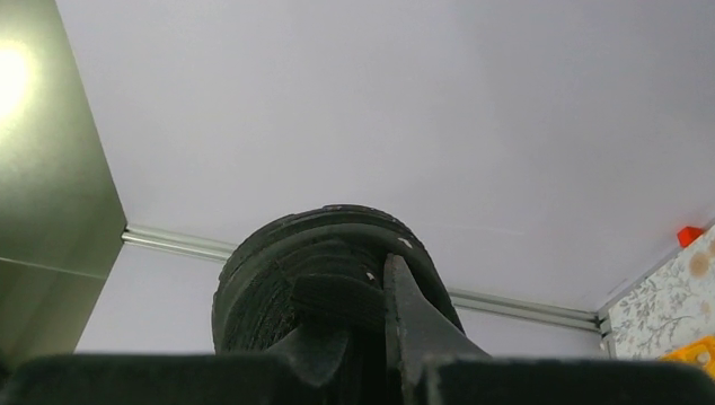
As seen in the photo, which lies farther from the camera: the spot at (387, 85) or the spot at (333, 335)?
spot at (387, 85)

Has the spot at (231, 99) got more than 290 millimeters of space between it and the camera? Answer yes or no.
yes

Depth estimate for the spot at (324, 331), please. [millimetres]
89

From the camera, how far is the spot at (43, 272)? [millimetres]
1396

